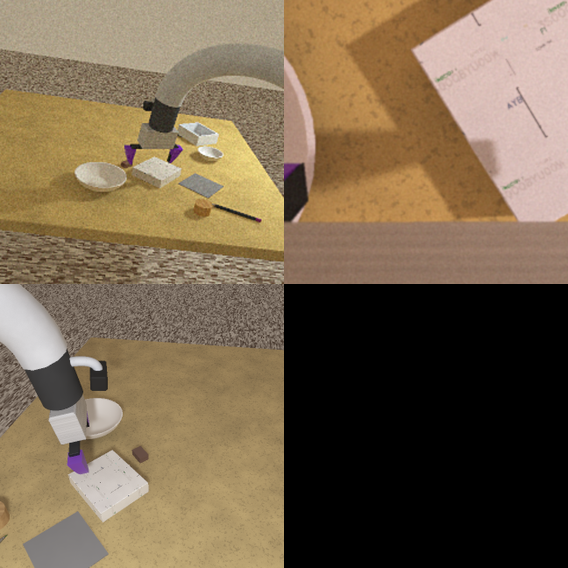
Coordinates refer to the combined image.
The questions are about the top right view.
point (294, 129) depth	192 millimeters
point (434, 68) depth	164 millimeters
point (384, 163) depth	201 millimeters
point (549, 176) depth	166 millimeters
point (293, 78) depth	165 millimeters
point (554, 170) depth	165 millimeters
